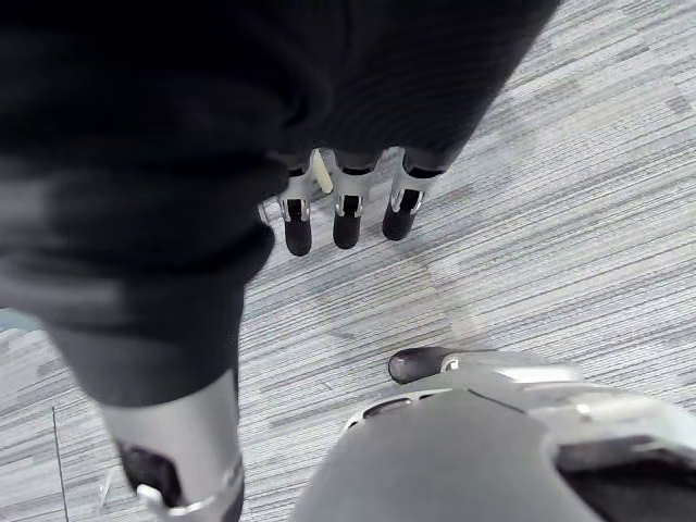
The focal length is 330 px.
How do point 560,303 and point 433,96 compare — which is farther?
point 560,303

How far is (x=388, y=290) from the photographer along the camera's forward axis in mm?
609

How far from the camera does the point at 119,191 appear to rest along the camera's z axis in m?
0.043

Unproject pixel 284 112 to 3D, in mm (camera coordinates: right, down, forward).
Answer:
(-9, -26, 53)

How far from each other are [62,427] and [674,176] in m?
1.327

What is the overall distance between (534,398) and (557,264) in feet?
1.483

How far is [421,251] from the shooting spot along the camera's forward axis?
0.601 metres

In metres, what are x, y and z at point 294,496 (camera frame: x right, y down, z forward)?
(-0.083, 0.409, 0.615)

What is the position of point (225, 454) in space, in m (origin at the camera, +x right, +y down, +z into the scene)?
(-0.023, 0.036, 0.067)

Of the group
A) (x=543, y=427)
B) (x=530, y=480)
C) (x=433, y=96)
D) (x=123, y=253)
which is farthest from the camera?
(x=543, y=427)

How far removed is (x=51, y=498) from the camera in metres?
0.769

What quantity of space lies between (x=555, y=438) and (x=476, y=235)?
0.478m

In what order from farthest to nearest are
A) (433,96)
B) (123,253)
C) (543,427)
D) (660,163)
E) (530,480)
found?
(660,163) > (543,427) > (530,480) > (433,96) > (123,253)

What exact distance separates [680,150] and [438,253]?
405 mm

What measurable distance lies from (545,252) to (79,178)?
24.77 inches

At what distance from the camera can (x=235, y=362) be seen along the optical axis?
66 millimetres

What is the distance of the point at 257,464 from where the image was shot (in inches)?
25.31

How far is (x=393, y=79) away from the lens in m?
0.064

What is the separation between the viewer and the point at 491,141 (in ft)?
1.940

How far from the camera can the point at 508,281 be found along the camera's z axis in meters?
0.556

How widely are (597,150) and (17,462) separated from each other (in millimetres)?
1438

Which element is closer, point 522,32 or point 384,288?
point 522,32

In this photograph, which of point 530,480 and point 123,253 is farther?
point 530,480
